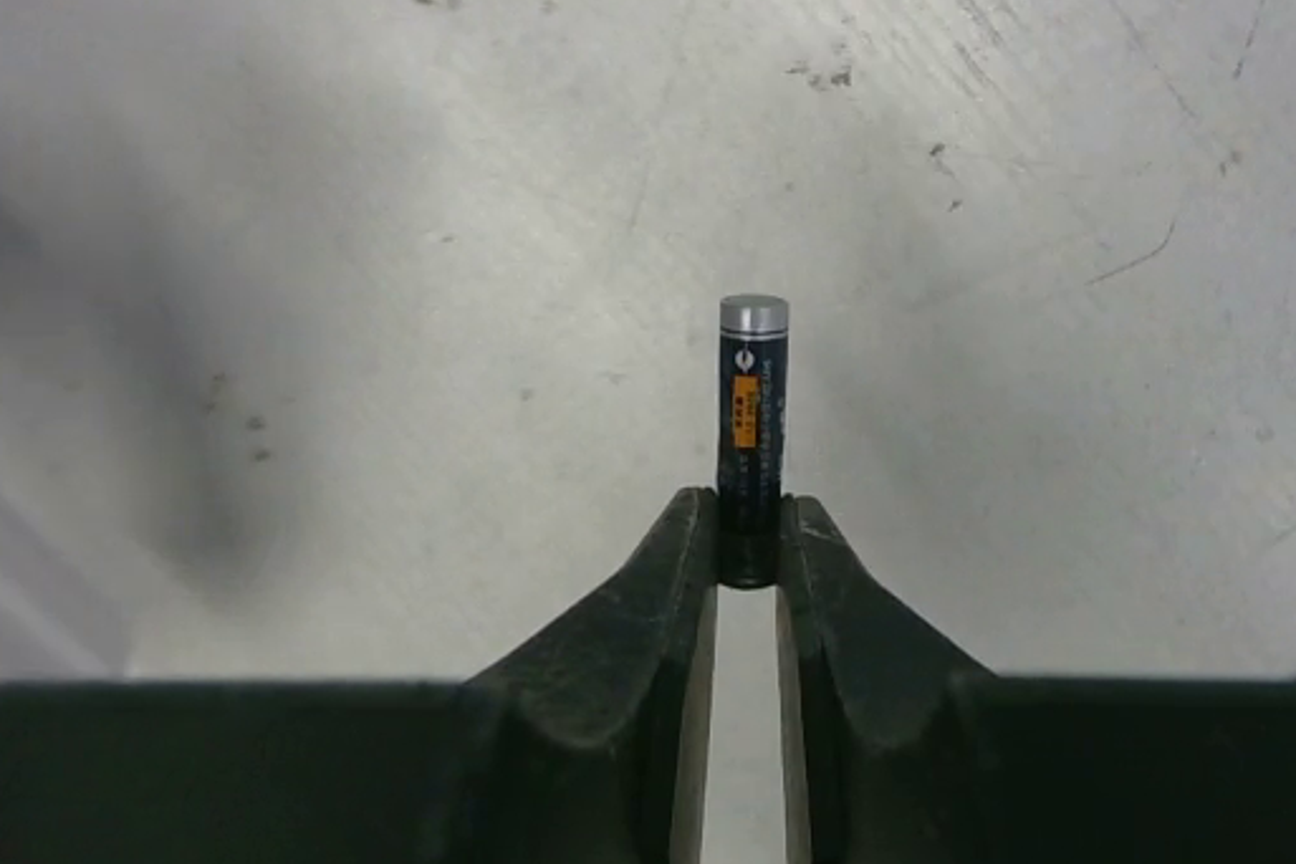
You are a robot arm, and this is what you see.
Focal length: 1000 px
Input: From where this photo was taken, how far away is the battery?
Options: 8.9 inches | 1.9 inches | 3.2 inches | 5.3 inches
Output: 5.3 inches
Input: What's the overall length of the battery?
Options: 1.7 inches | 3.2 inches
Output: 1.7 inches
